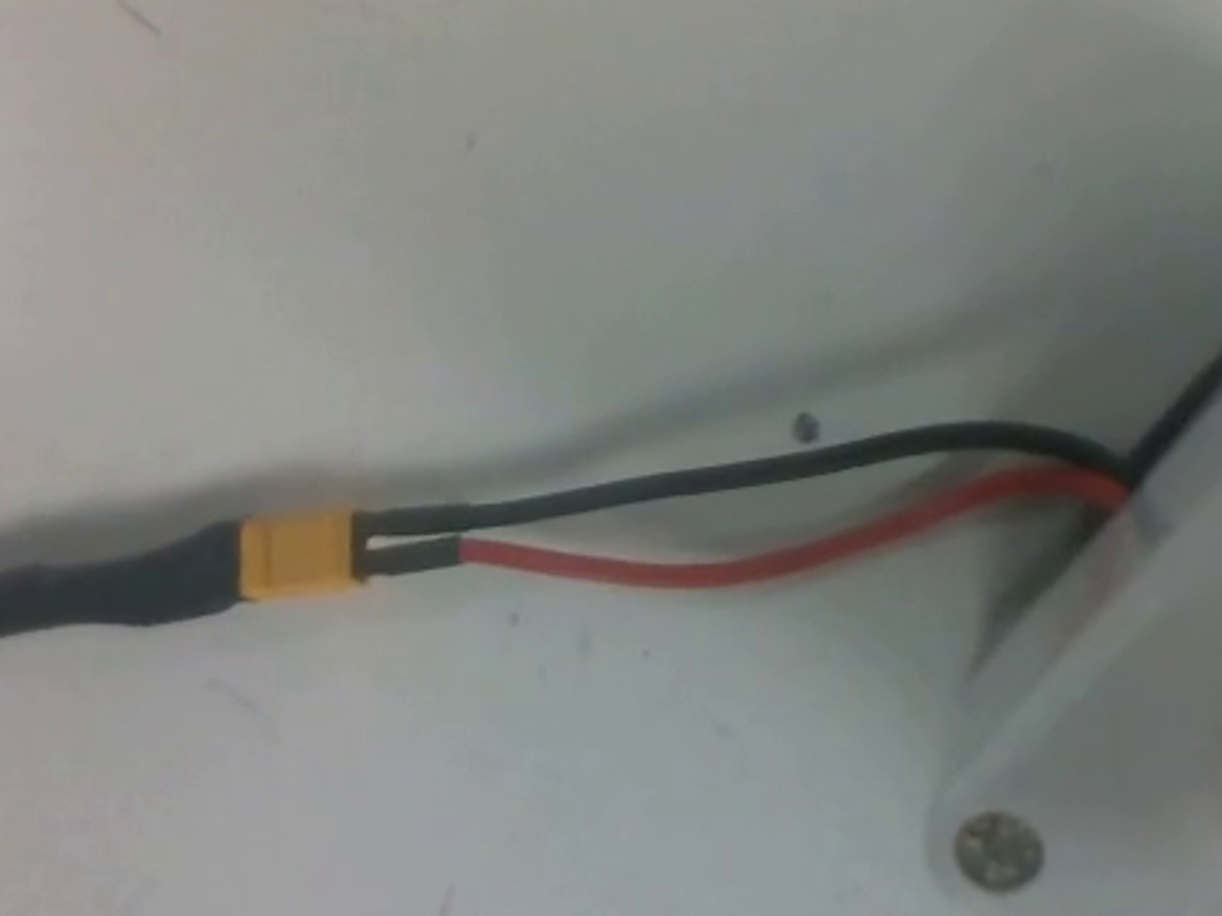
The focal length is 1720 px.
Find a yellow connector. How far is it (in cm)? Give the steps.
Location: (299, 556)
Edge pixels: (241, 562), (349, 550)
Span in pixels = sqrt((349 - 241)**2 + (562 - 550)**2) = 109 px
Actual span ~ 1.4 cm
Distance from the camera = focal length * actual span / span in pixels = 1720 * 1.4 / 109 = 22.1 cm
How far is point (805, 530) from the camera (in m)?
0.207
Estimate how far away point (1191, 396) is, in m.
0.191
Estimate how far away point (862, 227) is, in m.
0.196
